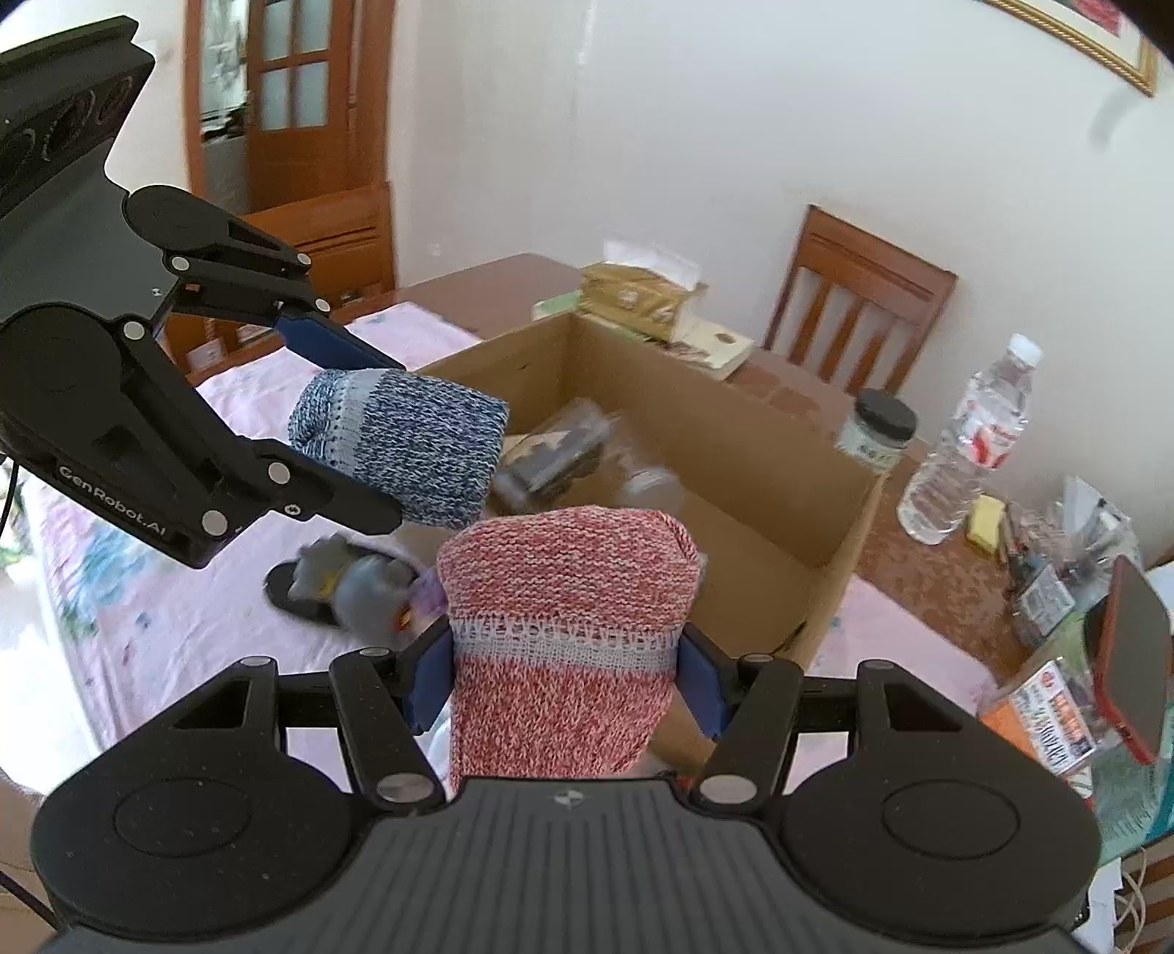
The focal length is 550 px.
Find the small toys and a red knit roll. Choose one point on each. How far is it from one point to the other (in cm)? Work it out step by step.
Small toys: pixel (345, 580), depth ~ 29.2 cm
Red knit roll: pixel (566, 624), depth ~ 11.9 cm
Gap across the image ~ 12.8 cm
Depth gap = 29.2 - 11.9 = 17.3 cm
Straight-line distance = sqrt(gap across the image**2 + depth gap**2) = sqrt(12.8**2 + 17.3**2) = 21.5 cm
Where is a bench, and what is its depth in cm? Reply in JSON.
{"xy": [147, 639], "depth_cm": 28.2}
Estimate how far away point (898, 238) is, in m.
0.972
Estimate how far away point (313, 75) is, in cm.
153.8
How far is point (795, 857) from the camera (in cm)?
4.3
